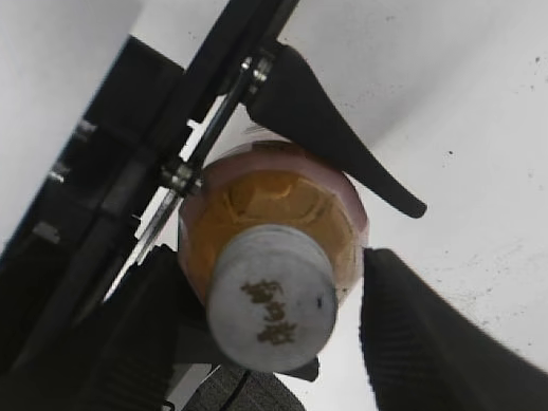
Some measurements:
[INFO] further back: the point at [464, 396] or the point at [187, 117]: the point at [187, 117]
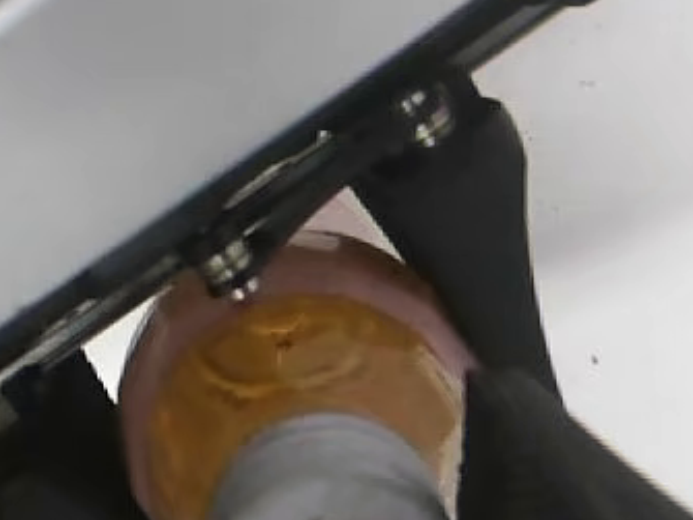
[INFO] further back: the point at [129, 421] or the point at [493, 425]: the point at [129, 421]
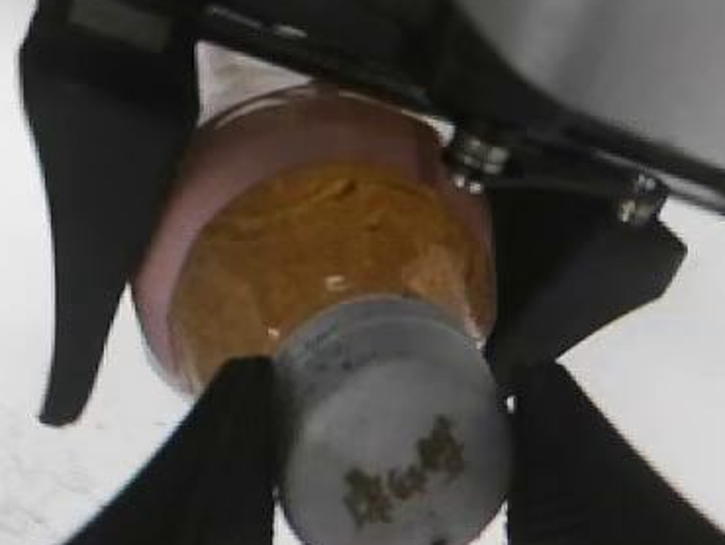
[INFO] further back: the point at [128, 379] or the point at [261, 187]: the point at [128, 379]
